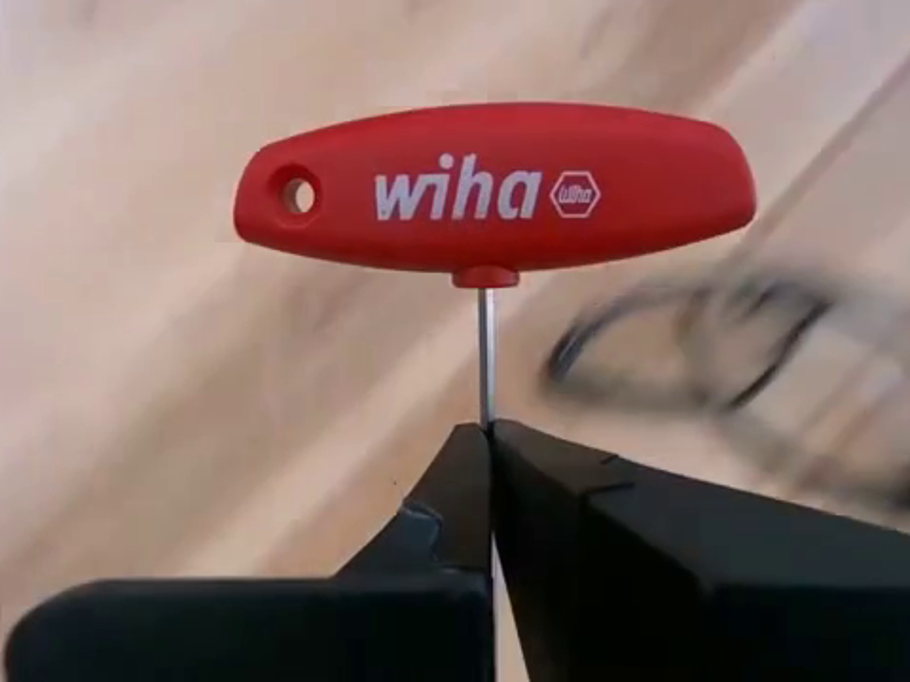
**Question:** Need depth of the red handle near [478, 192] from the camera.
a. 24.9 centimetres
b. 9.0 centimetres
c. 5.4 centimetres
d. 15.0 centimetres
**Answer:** b

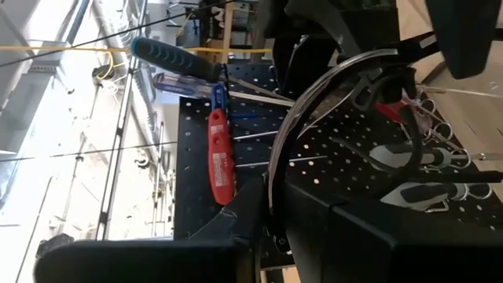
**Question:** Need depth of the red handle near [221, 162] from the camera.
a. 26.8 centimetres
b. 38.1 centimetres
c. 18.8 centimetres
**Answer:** a

